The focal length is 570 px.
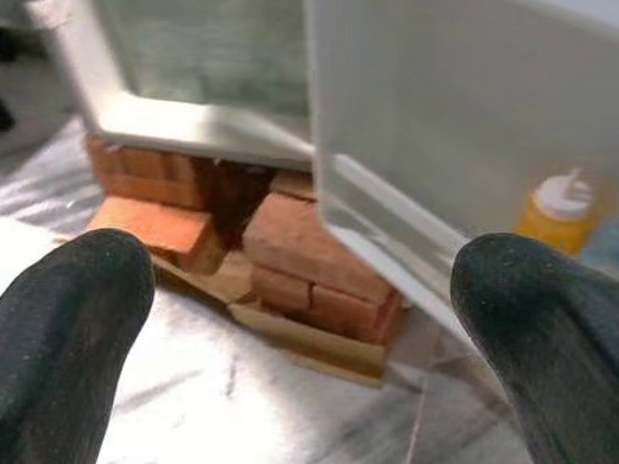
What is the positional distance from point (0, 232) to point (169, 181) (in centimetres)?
41.4

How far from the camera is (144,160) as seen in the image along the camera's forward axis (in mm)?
948

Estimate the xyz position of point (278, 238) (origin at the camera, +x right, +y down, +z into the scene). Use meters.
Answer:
(-0.046, 0.010, 0.811)

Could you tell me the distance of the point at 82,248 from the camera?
0.275ft

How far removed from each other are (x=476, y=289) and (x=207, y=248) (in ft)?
3.070

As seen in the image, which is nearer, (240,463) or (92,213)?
(240,463)

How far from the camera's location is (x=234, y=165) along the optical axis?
100.2 centimetres

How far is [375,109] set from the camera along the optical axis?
22.49 inches

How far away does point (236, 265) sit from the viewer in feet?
3.323

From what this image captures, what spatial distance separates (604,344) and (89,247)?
0.071m

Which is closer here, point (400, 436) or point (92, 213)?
point (400, 436)

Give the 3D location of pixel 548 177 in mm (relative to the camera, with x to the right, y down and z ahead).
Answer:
(187, -43, 448)

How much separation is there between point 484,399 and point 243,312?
38.5 cm

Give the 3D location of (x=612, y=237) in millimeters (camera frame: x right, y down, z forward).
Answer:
(214, 4, 407)

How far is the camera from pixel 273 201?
2.801 ft

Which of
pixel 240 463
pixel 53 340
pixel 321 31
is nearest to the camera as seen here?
pixel 53 340

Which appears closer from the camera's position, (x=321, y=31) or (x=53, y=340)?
(x=53, y=340)

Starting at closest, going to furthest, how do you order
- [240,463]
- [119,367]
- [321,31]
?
[119,367], [321,31], [240,463]

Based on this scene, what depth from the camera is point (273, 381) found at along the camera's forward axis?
878 millimetres

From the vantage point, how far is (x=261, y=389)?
87.0 cm

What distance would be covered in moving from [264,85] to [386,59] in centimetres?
37.4

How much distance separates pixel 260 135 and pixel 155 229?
28.2 centimetres

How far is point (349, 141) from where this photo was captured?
0.583 meters
